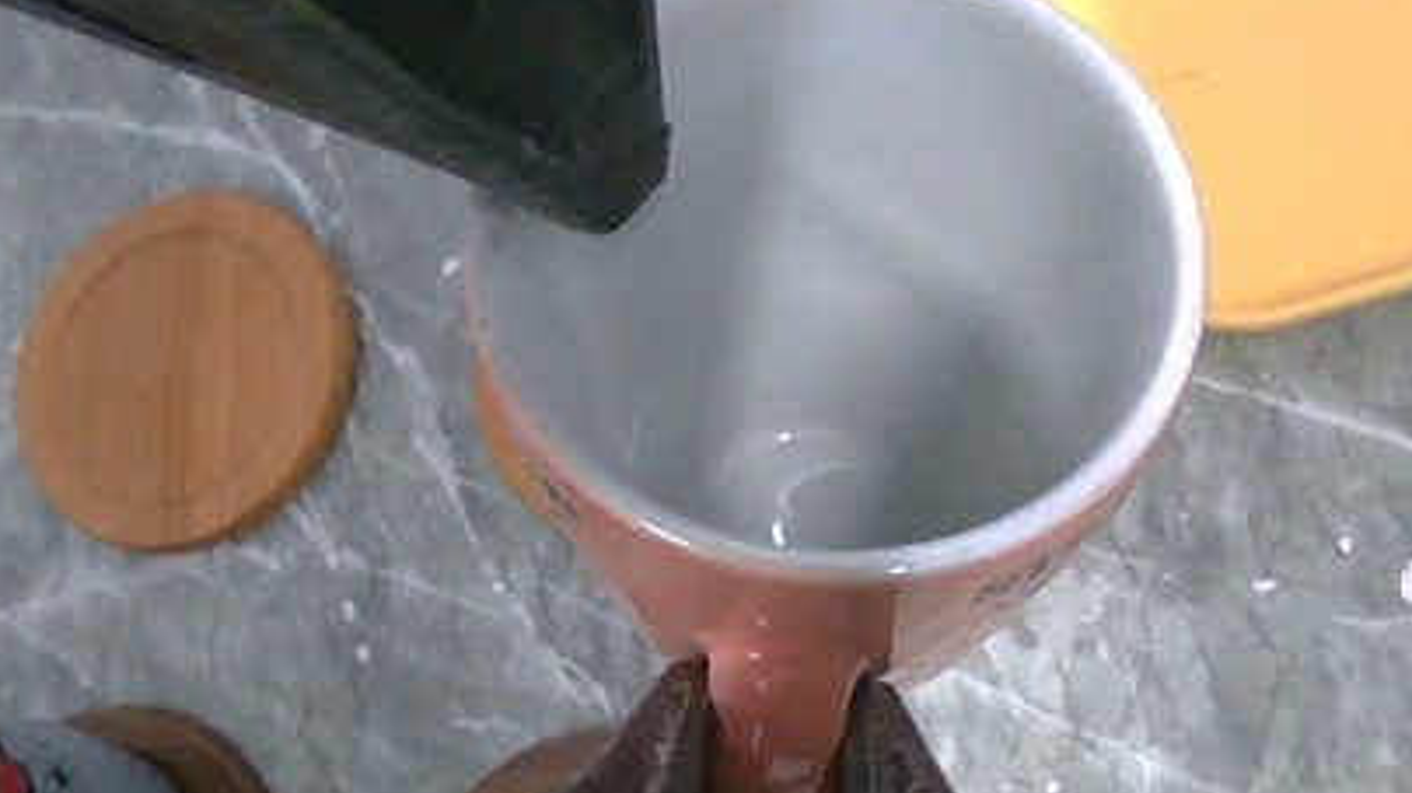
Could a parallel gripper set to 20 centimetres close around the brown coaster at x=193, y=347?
yes

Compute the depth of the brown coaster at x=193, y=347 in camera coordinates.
32.8 centimetres

